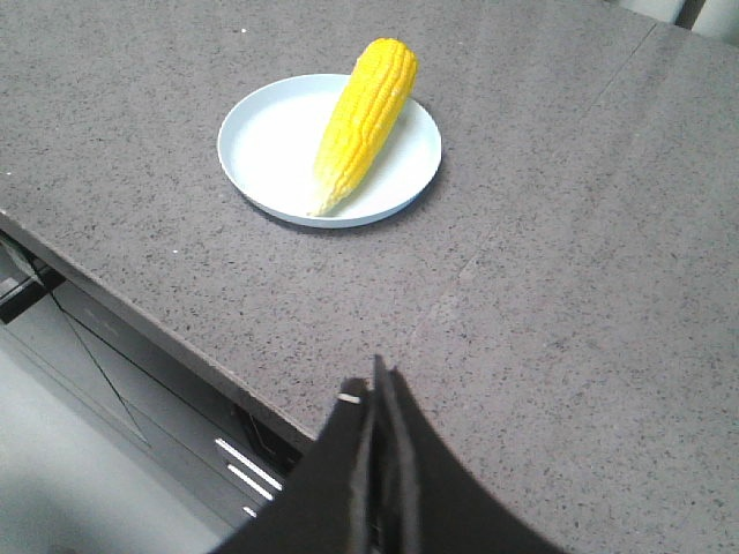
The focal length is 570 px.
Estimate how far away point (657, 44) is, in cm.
63.1
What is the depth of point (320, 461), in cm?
8.2
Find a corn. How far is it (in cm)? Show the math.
Location: (371, 103)
Edges: (331, 117), (383, 141)
Apparent size = √((383 − 331)² + (141 − 117)²) = 57 px
Actual size ≈ 4.5 cm
Depth = focal length × actual size / apparent size = 570 × 4.5 / 57 = 45.0 cm
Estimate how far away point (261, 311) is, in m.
0.385
